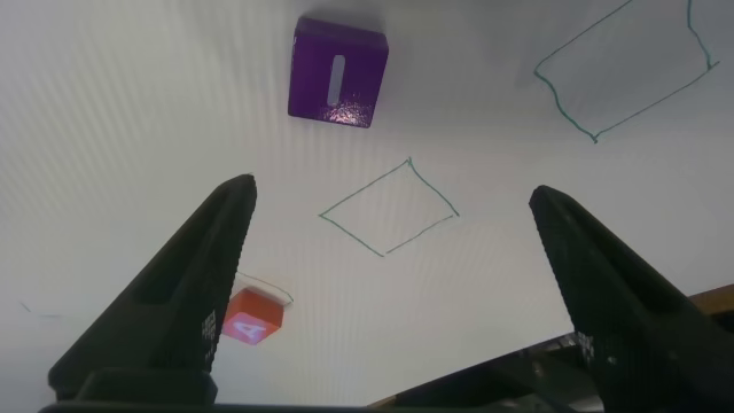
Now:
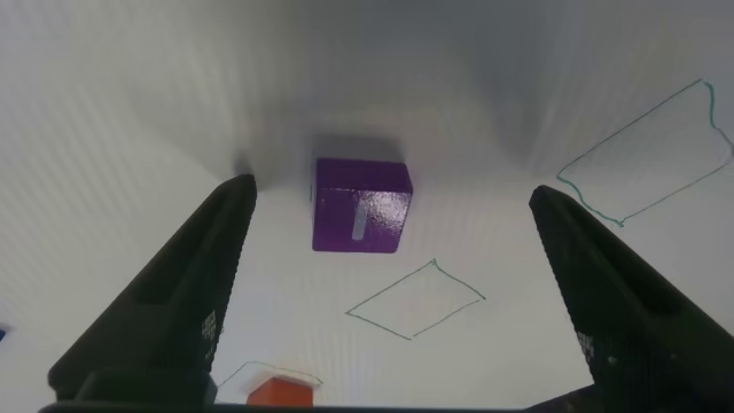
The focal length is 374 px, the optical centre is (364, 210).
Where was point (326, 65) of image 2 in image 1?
out of view
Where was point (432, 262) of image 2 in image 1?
[408, 161]
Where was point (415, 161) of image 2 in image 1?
[396, 34]
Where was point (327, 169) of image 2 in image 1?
[307, 25]
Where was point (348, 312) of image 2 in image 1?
[321, 215]
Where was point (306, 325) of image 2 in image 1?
[280, 226]
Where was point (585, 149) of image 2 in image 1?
[564, 41]
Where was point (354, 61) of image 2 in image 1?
out of view
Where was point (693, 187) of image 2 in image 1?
[668, 102]
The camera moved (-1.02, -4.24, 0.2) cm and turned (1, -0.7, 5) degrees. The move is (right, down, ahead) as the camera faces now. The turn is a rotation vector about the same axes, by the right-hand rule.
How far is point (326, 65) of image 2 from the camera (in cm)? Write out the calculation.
Same point in image 1: out of view, so can't triangulate
Depth by eye ≈ 10.3 cm
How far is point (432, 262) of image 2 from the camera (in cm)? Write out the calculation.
Same point in image 1: (408, 161)
Lens distortion: small
Without the rotation = (408, 161) rotated by (-1, 0.7, -5) degrees = (408, 164)
Parallax in y = 164 − 262 = -98 px
Pixels from centre = 164 − 210 = -46 px
Depth = (focal length × move down − pixels from centre × move ahead) / parallax = (374 × (-4.24) − (-46) × 0.2) / (-98) = (-1585.76 − (-9.2)) / (-98) = -1576.56 / (-98) = 16.1 cm
